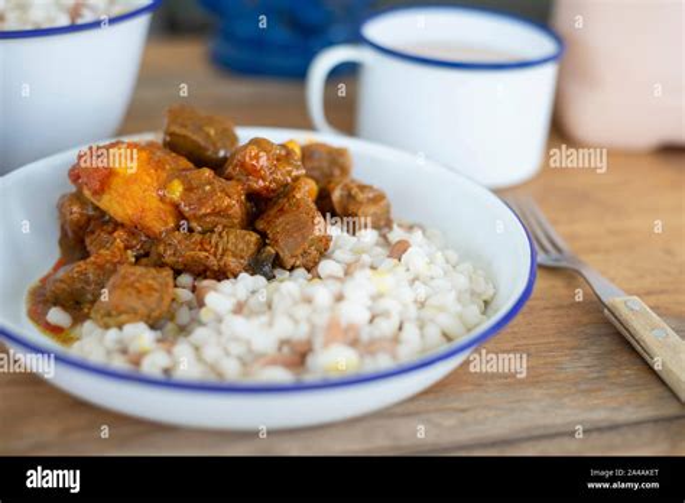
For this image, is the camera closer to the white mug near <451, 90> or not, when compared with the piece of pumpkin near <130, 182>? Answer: no
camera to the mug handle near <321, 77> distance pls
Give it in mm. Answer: About 699 mm.
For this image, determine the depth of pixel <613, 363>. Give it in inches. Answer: 22.1 in or so.
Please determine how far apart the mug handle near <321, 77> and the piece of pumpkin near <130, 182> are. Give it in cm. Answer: My estimate is 16.1 cm.
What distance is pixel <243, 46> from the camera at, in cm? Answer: The depth is 80.4 cm.
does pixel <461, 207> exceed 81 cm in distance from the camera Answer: no
